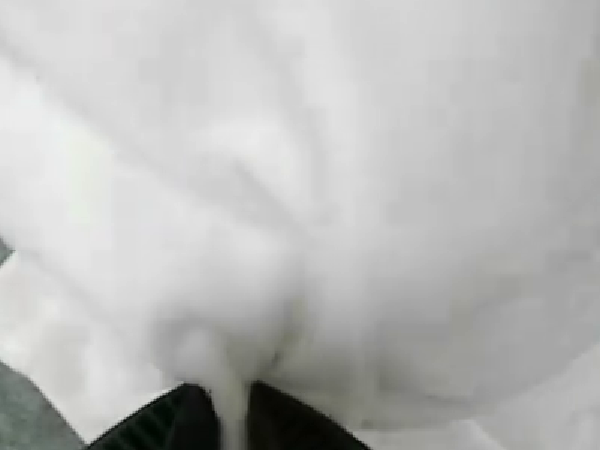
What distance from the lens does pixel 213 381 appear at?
0.412ft

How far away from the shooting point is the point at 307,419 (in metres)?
0.109

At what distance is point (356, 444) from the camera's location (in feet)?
0.338

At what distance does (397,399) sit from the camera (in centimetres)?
13.2

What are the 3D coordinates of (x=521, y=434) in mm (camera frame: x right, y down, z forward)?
(43, 41, 132)

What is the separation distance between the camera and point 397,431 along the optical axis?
0.135 meters

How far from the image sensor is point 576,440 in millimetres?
131

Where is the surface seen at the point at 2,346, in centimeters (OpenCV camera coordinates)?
(-5.6, 2.3, 12.5)

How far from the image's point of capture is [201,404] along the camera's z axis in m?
0.115

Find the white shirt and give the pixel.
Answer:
(341, 154)

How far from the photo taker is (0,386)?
12.9 cm
